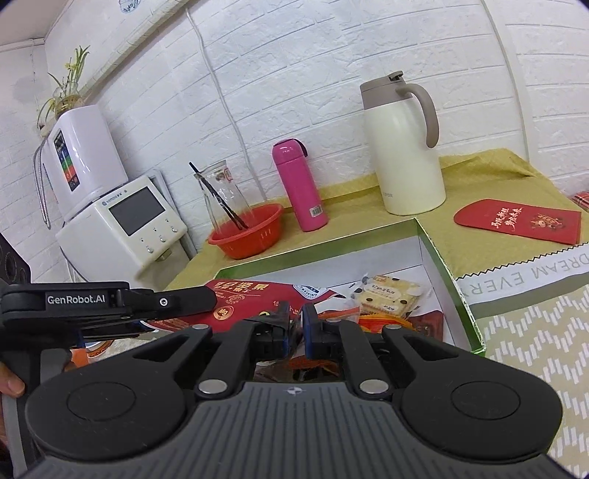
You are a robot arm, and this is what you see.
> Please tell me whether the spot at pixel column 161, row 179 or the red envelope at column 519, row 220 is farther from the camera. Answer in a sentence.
The farther one is the spot at pixel column 161, row 179.
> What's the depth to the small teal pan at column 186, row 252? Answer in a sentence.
This photo doesn't show any small teal pan.
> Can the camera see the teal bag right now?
no
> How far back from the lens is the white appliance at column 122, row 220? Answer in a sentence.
I'd say 23.5 in.
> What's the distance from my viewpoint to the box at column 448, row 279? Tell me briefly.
About 7.7 in from the camera.
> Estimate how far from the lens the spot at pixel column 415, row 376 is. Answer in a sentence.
That's 2.3 in.
